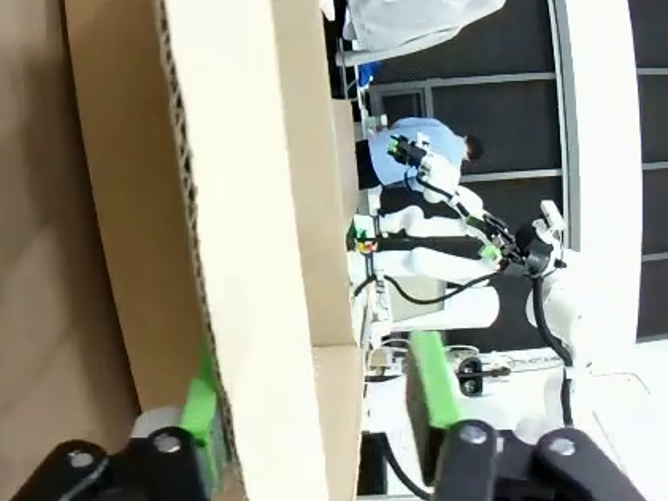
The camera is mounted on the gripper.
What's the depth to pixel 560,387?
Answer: 1184 mm
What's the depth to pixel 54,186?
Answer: 239 mm
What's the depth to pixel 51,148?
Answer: 236 mm
